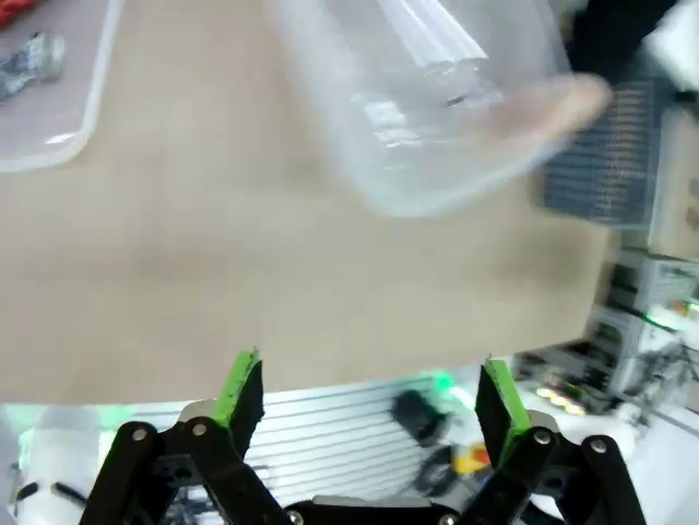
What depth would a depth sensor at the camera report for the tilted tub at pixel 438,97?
47.4 cm
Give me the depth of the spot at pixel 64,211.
33.1 cm
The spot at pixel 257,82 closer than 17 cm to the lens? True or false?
false
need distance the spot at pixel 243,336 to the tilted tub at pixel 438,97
38.6 cm
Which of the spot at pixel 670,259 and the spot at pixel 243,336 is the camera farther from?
the spot at pixel 670,259
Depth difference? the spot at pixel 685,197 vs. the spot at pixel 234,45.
96.3 cm
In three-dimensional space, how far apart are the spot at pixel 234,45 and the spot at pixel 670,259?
191.4 cm
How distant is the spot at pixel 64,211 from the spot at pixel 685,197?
210.1 cm
